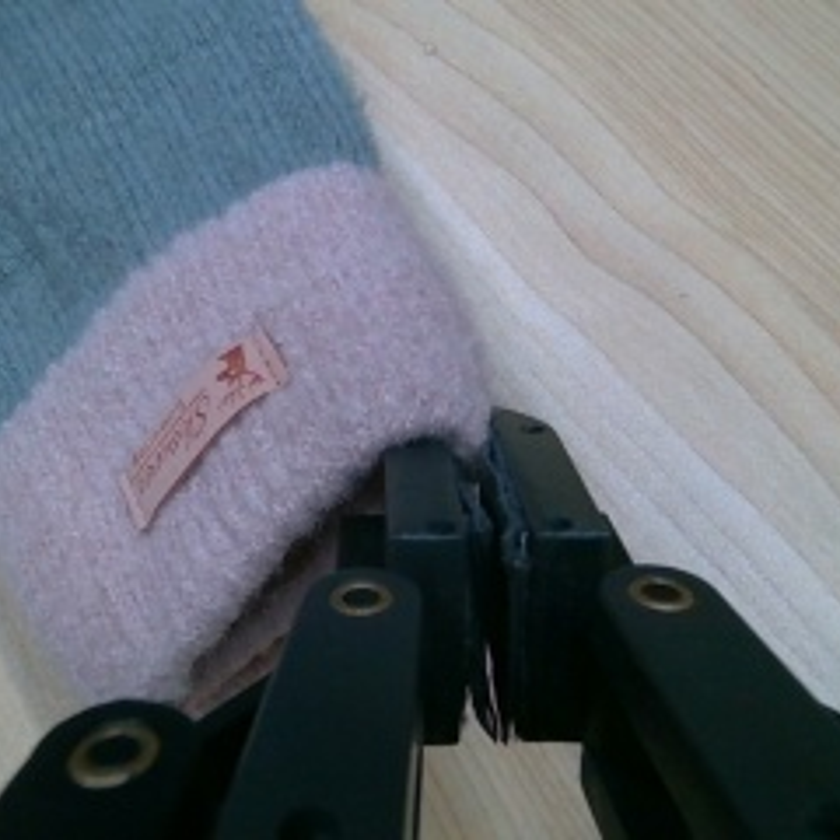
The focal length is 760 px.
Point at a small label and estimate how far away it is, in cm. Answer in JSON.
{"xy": [204, 421], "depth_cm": 11.0}
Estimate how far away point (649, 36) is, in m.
0.200
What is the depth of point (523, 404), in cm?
16.2
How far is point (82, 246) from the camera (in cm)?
15.4
